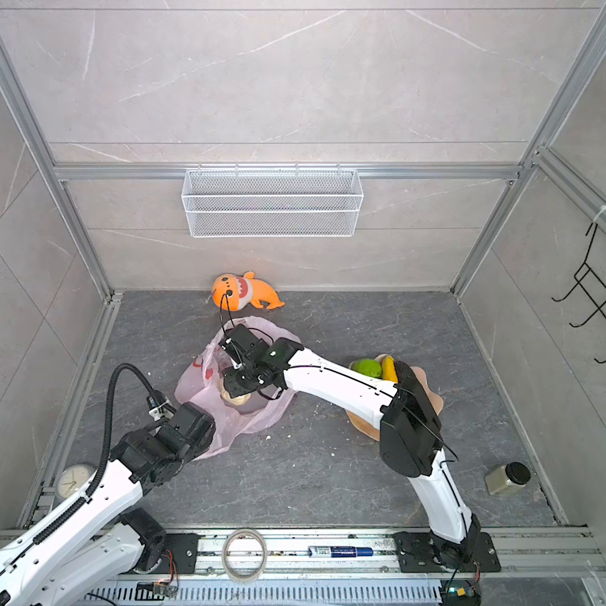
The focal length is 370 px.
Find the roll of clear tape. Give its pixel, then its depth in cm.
(243, 531), 76.1 cm
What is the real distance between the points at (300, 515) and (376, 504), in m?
0.172
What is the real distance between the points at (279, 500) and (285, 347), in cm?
38.7
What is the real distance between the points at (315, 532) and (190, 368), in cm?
47.0
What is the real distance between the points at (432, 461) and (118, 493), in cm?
46.0
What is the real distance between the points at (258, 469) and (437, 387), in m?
0.533
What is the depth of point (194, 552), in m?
0.750
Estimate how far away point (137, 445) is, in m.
0.542
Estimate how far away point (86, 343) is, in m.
1.164
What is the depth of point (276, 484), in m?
0.843
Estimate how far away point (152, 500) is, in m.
0.819
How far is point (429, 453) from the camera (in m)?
0.546
